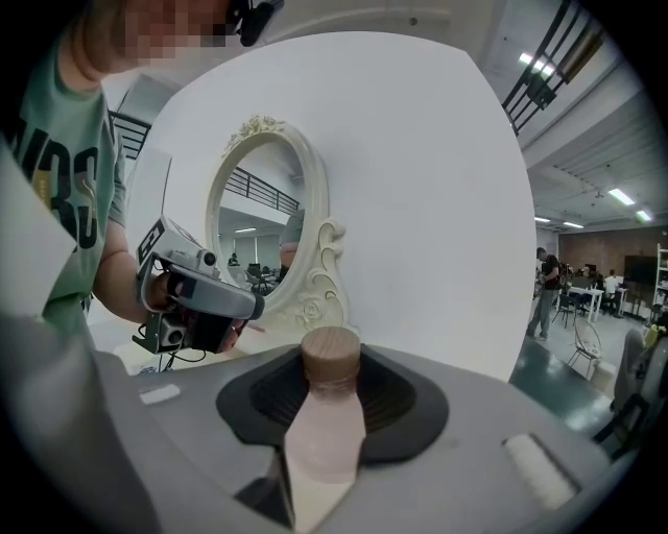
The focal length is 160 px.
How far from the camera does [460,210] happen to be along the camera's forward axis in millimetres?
315

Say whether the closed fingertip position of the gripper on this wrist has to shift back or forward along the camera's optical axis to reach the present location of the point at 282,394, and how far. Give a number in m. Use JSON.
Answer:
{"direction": "back", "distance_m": 0.034}

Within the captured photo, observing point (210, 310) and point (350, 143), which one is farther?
point (350, 143)

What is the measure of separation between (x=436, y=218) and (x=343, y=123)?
1.209 ft

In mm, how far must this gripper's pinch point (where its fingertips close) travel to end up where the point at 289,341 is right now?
338

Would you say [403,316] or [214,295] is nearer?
[214,295]

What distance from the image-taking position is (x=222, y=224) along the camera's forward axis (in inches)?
19.57

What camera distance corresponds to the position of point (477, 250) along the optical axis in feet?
1.02

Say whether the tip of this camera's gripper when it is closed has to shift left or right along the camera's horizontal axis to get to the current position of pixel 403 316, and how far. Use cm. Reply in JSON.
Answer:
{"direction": "right", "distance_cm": 17.8}

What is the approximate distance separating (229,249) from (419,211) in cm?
60.6

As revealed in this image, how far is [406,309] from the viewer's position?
36.3 centimetres

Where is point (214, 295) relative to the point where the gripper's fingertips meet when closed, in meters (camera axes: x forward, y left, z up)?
(0.013, 0.100, 0.028)

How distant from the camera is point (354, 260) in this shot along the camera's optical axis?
387 millimetres

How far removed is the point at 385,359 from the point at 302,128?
0.59 meters

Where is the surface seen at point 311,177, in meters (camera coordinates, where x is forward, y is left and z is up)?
(0.377, 0.060, 0.234)

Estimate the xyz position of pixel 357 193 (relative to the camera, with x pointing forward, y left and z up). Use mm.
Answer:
(373, -58, 186)

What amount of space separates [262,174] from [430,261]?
56.0cm

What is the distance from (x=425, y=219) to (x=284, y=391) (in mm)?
406

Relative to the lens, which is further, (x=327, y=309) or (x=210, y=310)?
(x=327, y=309)

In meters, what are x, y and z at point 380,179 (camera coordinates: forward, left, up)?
(0.356, -0.114, 0.219)

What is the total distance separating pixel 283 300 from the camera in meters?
0.40

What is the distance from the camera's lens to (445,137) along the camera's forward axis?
0.979 ft

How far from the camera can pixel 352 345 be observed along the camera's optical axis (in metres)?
0.09

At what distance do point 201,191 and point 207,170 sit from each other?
3.72 inches

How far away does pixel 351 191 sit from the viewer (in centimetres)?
37.6
